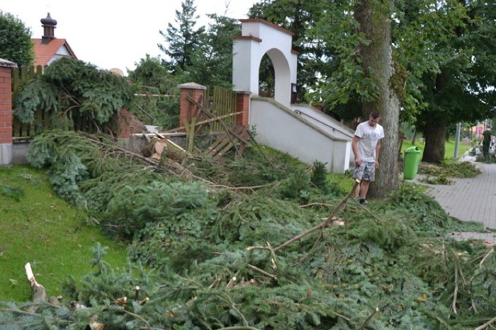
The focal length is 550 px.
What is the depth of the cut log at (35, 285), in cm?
481.2
